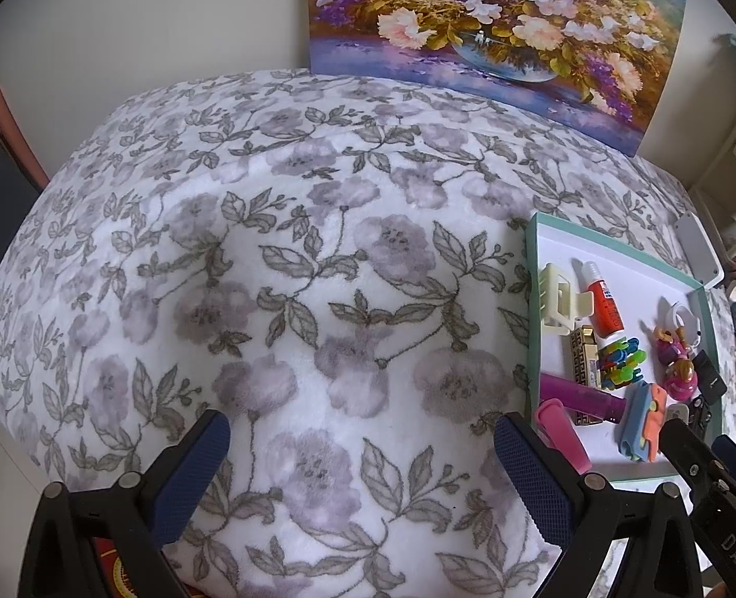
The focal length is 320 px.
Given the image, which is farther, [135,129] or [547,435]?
[135,129]

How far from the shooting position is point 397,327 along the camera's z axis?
0.782 feet

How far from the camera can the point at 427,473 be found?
19.0cm

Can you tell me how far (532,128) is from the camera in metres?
0.376

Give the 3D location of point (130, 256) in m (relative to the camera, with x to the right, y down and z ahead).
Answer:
(-0.249, -0.049, 0.266)

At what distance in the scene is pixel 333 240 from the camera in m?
0.273

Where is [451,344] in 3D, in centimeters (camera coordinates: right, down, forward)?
(6.3, 3.4, 23.2)

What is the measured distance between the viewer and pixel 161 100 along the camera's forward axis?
0.440 m

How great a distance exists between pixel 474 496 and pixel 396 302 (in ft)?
0.516

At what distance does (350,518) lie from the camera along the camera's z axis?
0.174 m

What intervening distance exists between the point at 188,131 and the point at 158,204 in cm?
16.7

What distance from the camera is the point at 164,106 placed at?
42.4 centimetres

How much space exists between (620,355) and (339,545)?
24.4 cm

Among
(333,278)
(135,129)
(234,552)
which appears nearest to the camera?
(234,552)

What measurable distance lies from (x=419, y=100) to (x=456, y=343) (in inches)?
13.97

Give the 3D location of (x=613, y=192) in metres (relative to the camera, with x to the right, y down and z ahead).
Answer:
(0.342, -0.154, 0.328)

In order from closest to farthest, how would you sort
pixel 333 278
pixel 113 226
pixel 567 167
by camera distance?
pixel 333 278
pixel 113 226
pixel 567 167

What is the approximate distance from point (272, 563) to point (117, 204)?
42.9cm

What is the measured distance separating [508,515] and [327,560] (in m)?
0.131

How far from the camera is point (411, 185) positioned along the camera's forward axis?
306 mm

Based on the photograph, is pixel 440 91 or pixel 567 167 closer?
pixel 567 167

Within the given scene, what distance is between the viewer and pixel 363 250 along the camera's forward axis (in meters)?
0.269

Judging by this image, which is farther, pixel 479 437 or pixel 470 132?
pixel 470 132
